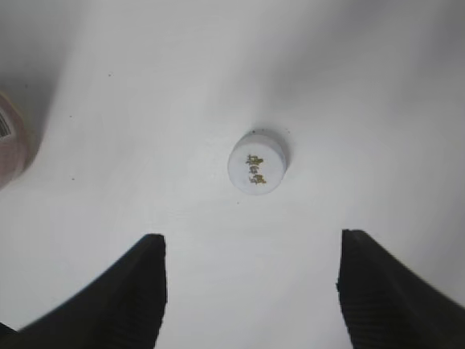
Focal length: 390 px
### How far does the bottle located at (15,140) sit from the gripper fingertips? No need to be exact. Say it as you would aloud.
one hundred fifty-four millimetres

